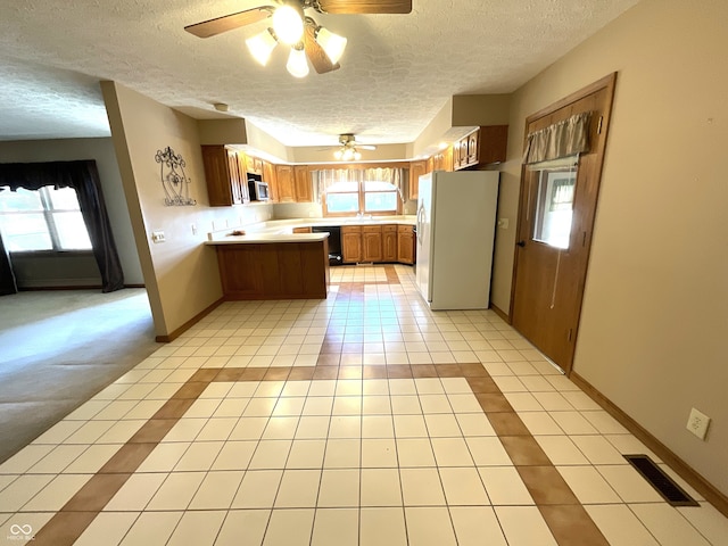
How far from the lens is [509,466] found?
157 cm

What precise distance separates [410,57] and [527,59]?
954mm

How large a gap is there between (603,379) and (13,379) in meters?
4.69

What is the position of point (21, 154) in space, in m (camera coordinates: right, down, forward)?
(-5.47, -1.90, 4.70)

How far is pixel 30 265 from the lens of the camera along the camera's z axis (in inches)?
202

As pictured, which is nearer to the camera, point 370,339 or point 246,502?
point 246,502

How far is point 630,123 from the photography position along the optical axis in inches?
69.0

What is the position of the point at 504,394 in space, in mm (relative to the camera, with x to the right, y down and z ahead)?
(1029, 888, 2156)

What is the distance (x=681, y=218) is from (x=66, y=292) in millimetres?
7646

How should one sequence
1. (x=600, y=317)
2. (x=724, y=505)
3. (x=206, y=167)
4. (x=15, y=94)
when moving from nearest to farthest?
(x=724, y=505)
(x=600, y=317)
(x=15, y=94)
(x=206, y=167)

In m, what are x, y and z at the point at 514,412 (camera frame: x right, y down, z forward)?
(1.01, 0.93, 1.97)

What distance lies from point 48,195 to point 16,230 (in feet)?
2.81

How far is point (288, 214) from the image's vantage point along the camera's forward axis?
6.90 metres

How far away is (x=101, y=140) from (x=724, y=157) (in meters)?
6.92

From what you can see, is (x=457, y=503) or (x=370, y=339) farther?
(x=370, y=339)

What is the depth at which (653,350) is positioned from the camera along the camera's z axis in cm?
164

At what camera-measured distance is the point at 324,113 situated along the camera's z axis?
3.67m

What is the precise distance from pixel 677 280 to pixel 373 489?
1.87 m

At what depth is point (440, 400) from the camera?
2.10 meters

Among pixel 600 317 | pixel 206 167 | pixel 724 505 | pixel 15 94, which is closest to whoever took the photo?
pixel 724 505

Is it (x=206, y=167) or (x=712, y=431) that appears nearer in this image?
(x=712, y=431)

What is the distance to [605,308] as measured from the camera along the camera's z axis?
6.49 feet

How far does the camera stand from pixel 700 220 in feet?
4.58
